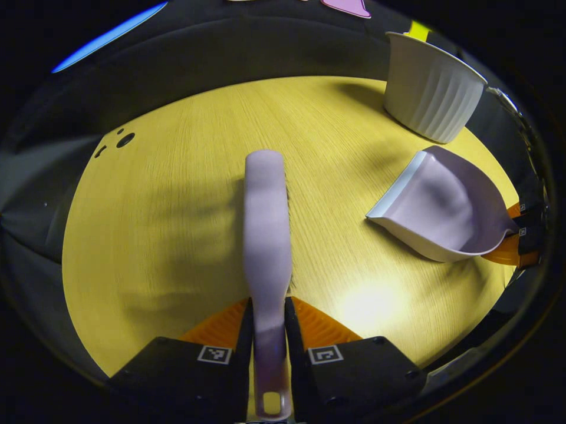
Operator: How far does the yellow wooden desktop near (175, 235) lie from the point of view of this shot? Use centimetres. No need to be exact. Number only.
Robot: 18
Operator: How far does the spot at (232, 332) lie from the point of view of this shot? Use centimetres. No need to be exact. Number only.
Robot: 8
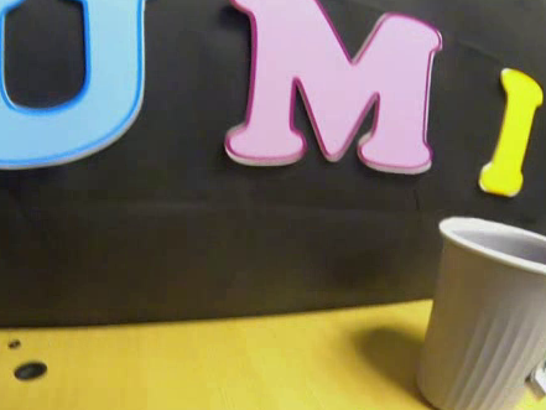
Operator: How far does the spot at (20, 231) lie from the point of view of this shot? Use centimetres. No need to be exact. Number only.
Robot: 41
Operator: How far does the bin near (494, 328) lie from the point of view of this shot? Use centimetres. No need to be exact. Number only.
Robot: 39
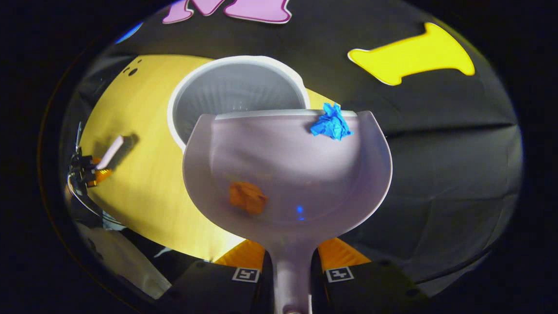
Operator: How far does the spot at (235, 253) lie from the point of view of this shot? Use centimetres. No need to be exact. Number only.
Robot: 9
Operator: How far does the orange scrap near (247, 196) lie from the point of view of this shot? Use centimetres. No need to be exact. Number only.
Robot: 15
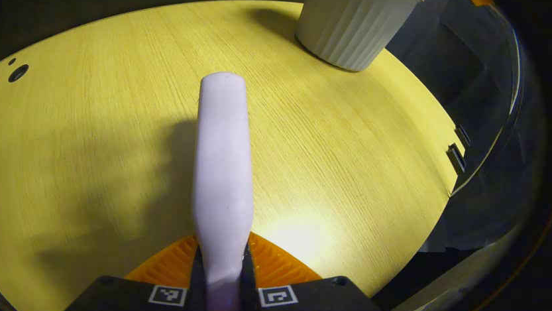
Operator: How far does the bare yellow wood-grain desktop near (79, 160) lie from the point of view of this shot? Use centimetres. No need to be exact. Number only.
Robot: 13
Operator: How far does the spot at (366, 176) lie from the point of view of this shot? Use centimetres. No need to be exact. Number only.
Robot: 23
